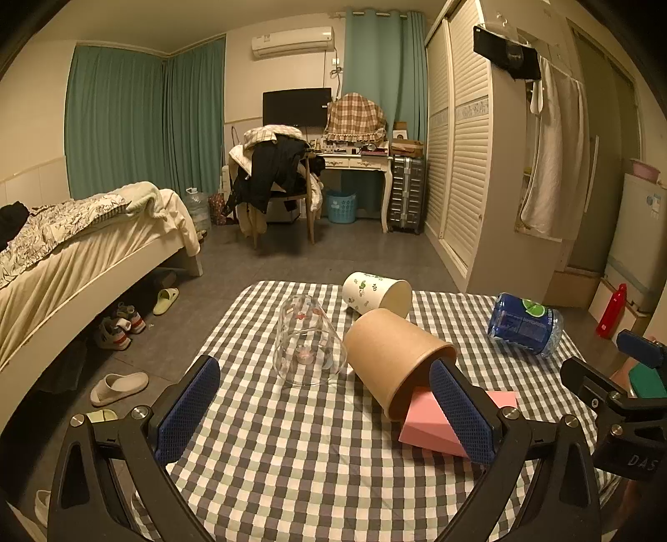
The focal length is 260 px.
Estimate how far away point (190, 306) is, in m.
1.286
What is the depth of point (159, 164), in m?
2.627
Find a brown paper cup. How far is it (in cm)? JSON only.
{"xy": [390, 352], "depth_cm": 20.7}
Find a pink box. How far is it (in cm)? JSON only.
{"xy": [427, 427], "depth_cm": 16.8}
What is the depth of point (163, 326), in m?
1.118
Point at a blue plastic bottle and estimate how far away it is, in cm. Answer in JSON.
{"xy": [522, 322], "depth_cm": 26.3}
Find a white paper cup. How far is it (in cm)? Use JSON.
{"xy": [367, 292], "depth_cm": 33.1}
